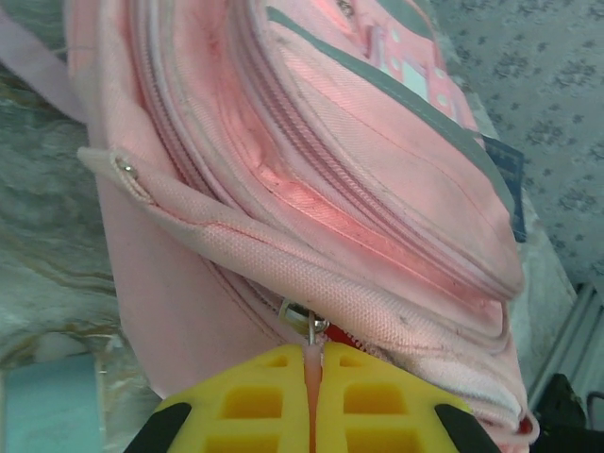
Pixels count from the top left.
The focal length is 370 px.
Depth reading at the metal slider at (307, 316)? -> Maybe 9.7 cm.
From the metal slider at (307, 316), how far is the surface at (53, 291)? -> Roughly 17.0 cm.
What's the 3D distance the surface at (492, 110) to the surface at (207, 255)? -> It's about 63.6 cm.
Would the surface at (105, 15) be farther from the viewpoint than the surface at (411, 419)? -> Yes
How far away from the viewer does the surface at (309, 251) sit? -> Roughly 10.0 cm from the viewpoint.
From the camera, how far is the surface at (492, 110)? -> About 60.3 cm.
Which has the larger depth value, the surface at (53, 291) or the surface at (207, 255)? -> The surface at (53, 291) is deeper.
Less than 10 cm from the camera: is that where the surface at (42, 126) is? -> No
